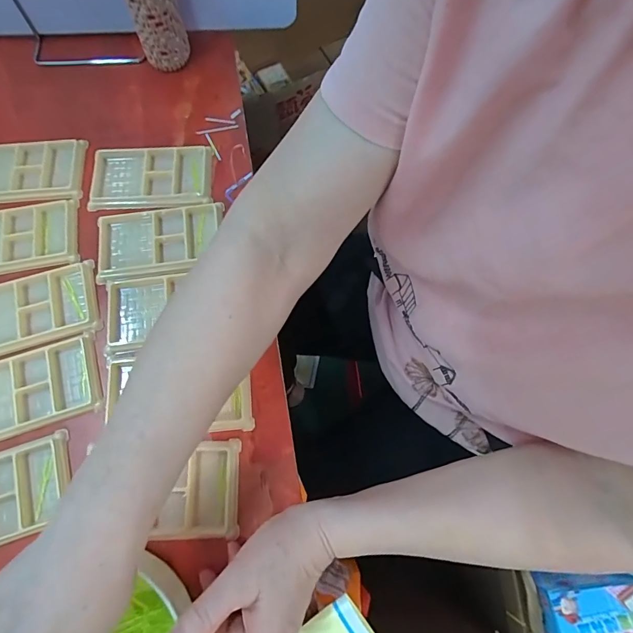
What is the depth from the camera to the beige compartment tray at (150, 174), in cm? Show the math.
Edges: (91, 180), (212, 175)
Real span across the line of sight ≈ 13.9 cm
Span in pixels = √((212 − 91)² + (180 − 175)²) = 121 px
Focal length ≈ 400 px
Depth = focal length × real span / span in pixels = 400 × 13.9 / 121 = 46.0 cm
